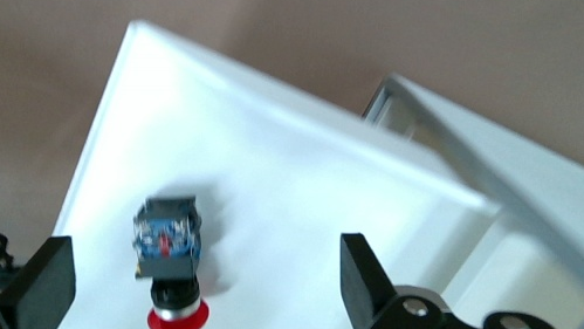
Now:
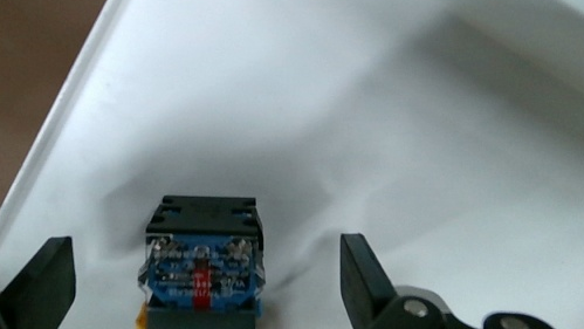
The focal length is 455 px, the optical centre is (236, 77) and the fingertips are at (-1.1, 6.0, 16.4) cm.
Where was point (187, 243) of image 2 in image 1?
[154, 224]
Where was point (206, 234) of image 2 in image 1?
[165, 219]
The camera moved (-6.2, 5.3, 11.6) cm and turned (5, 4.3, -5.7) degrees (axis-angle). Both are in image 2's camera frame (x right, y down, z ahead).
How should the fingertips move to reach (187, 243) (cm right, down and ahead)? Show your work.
In image 1: (154, 224)
Lens distortion: small
With the camera's turn undone = (154, 224) rotated by (-5, -4.3, 5.7) degrees = (98, 261)
Shift in x = 98 - 187 = -89 px
Pixels from centre = 98 - 236 = -138 px
Depth = (focal length × move right - pixels from centre × move ahead) / shift = (455 × (-6.2) - (-138) × 11.6) / (-89) = (-2821 - (-1600.8)) / (-89) = -1220.2 / (-89) = 13.7 cm
Right of the camera = (x - centre x) × depth / focal length = (187 - 236) × 13.7 / 455 = -1.5 cm
Down from the camera = (y - centre y) × depth / focal length = (243 - 77) × 13.7 / 455 = 5.0 cm
Offset = (right, down, depth) - fingertips = (-1.5, 5.0, 13.7) - (-1.1, 6.0, 16.4) = (-0.4, -1.0, -2.7) cm
If I closed now, would that point be between the fingertips? maybe
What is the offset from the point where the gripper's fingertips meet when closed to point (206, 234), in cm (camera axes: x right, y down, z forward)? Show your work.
In image 1: (165, 219)
Lens distortion: small
With the camera's turn undone = (165, 219) rotated by (-5, -4.3, 5.7) degrees = (110, 257)
Shift in x = 110 - 206 = -96 px
Pixels from centre = 110 - 236 = -126 px
Depth = (focal length × move right - pixels from centre × move ahead) / shift = (455 × (-6.2) - (-126) × 11.6) / (-96) = (-2821 - (-1461.6)) / (-96) = -1359.4 / (-96) = 14.2 cm
Right of the camera = (x - centre x) × depth / focal length = (206 - 236) × 14.2 / 455 = -0.9 cm
Down from the camera = (y - centre y) × depth / focal length = (234 - 77) × 14.2 / 455 = 4.9 cm
Offset = (right, down, depth) - fingertips = (-0.9, 4.9, 14.2) - (-1.1, 6.0, 16.4) = (0.2, -1.1, -2.2) cm
If I closed now, would that point be between the fingertips? maybe
